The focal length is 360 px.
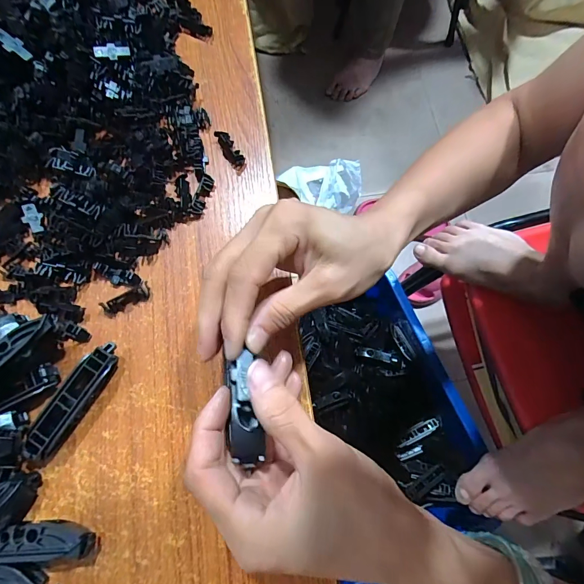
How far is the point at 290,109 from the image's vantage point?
0.983m

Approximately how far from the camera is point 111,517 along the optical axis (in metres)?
0.223

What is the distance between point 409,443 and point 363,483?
454 mm

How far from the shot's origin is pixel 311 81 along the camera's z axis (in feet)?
3.875

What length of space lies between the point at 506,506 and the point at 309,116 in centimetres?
95.4

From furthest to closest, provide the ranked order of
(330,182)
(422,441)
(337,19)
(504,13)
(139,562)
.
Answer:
(504,13), (337,19), (330,182), (422,441), (139,562)

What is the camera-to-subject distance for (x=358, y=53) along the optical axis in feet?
3.671

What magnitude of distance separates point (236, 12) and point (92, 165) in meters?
0.200

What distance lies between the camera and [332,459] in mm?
149

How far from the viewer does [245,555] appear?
0.141 metres

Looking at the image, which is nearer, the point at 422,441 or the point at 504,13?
the point at 422,441

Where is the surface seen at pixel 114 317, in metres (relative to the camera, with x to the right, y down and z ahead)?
(-0.128, 0.018, 0.257)

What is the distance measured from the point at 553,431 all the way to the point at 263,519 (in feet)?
1.267

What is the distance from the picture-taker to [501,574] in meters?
0.169

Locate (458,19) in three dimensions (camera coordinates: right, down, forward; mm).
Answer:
(477, -777, 1017)

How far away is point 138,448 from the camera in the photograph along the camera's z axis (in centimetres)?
23.4

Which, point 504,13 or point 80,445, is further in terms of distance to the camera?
point 504,13

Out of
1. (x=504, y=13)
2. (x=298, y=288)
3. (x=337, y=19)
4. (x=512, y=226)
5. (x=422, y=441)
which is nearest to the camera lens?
(x=298, y=288)

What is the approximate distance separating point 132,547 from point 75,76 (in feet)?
1.070

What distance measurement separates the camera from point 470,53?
1061mm

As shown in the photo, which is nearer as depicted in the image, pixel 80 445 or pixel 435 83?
pixel 80 445

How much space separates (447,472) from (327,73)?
1169 millimetres

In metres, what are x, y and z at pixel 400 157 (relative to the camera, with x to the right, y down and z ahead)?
(0.325, -0.401, 1.063)
